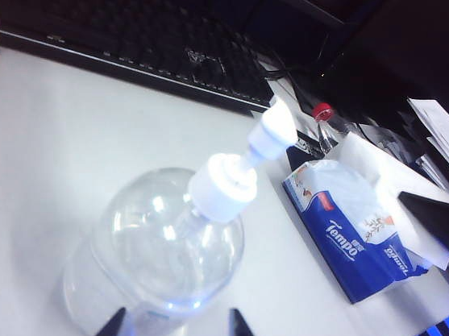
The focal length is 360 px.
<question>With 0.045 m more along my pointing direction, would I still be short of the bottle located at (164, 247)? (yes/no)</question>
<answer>Yes.</answer>
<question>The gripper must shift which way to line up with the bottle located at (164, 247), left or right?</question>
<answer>Left.</answer>
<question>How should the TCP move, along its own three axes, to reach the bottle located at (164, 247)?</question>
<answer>Left: 0.017 m, down: 0.044 m and forward: 0.075 m.</answer>
